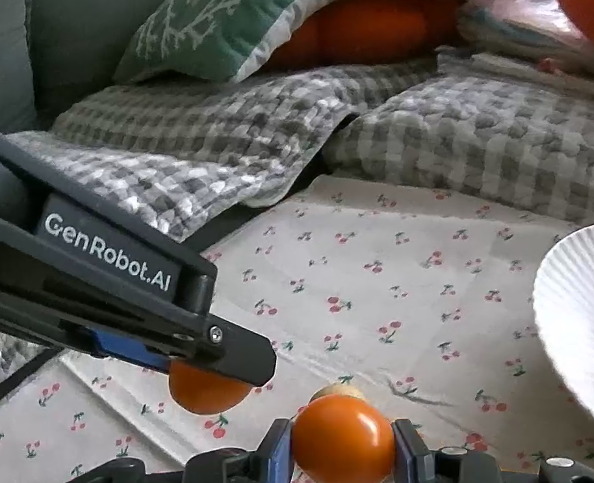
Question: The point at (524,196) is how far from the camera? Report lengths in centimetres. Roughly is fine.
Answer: The point at (524,196) is at a depth of 37 centimetres.

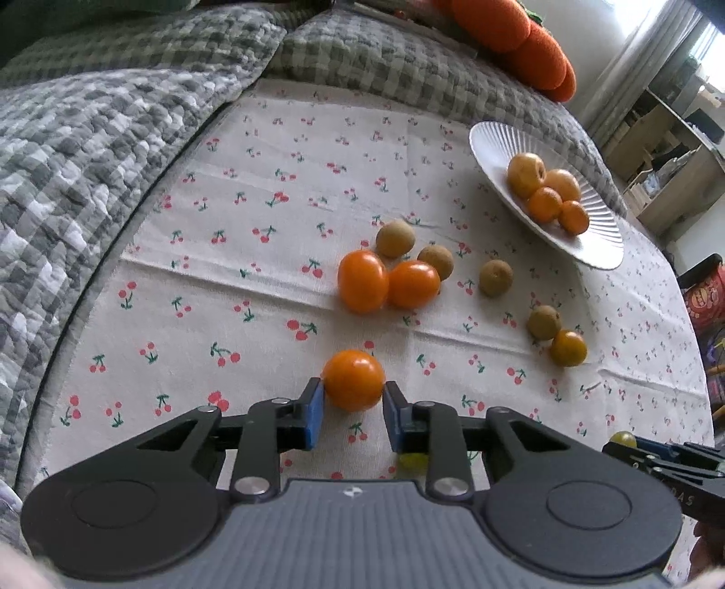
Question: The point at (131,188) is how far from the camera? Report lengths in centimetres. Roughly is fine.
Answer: The point at (131,188) is at a depth of 18 centimetres.

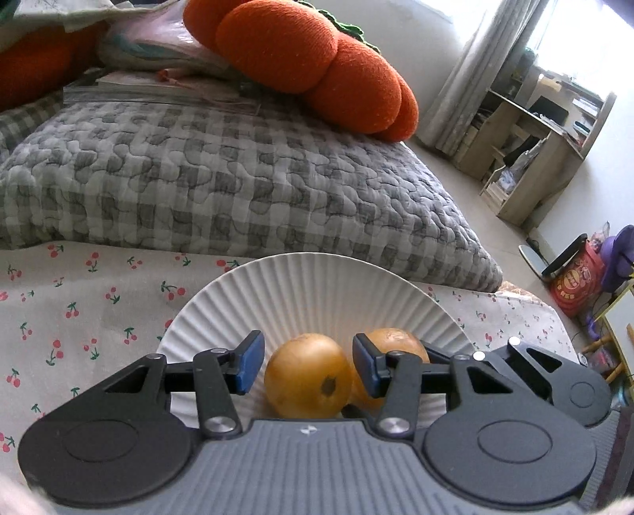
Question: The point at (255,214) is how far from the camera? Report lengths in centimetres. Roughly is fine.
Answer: The point at (255,214) is at a depth of 22 centimetres.

